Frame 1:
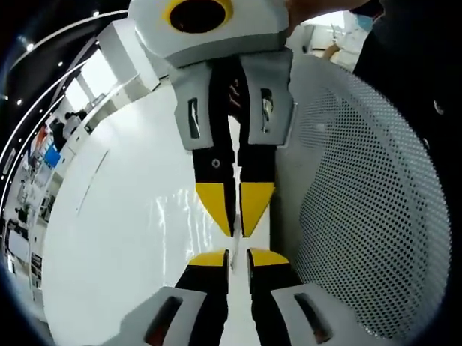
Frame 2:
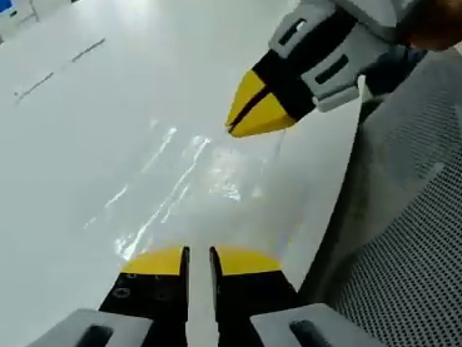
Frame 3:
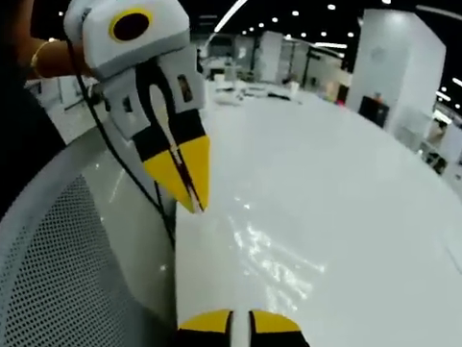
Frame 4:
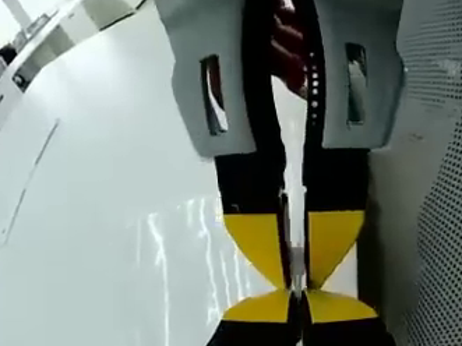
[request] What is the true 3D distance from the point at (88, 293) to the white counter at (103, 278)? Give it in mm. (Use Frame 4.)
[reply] 30 millimeters
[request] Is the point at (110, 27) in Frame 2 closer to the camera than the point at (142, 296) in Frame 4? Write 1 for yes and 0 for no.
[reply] 0
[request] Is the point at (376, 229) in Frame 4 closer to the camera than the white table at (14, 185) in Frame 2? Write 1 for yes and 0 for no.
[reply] 1
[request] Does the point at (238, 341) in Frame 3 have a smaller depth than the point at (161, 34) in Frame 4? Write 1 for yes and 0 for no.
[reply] 1
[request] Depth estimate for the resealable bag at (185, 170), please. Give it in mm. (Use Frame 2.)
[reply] 293 millimeters
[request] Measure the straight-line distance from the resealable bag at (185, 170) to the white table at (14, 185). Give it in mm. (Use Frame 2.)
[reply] 239 millimeters
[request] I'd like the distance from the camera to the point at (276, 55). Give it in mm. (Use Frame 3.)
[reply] 4419 millimeters
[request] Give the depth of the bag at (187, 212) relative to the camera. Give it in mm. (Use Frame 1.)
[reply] 237 millimeters
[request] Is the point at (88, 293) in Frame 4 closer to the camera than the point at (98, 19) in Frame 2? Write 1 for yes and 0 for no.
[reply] 1
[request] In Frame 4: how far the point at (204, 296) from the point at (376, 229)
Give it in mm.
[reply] 145 millimeters
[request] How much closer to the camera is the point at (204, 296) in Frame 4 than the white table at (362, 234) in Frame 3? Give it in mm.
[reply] 49 millimeters
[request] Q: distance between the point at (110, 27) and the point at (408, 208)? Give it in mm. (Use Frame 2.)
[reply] 758 millimeters
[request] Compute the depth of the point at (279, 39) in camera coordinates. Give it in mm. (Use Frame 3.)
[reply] 4162 millimeters
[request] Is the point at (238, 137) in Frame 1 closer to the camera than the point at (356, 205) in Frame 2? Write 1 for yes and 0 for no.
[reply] 0
